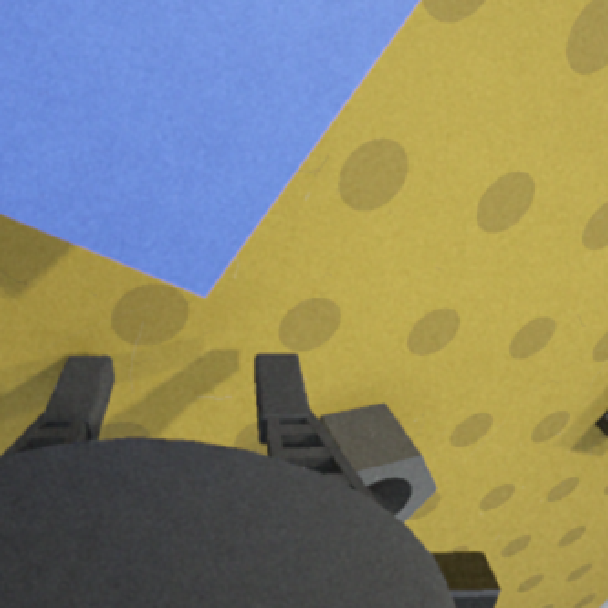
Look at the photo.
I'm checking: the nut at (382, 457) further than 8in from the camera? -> No.
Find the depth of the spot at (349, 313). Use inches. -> I'd estimate 5.5in.
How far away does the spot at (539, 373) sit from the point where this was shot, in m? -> Maybe 0.195m.
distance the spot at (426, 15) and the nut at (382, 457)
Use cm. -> Straight line: 11.4cm.
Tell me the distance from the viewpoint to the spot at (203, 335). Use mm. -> 123mm or so.
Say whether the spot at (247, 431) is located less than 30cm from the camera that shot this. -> Yes.
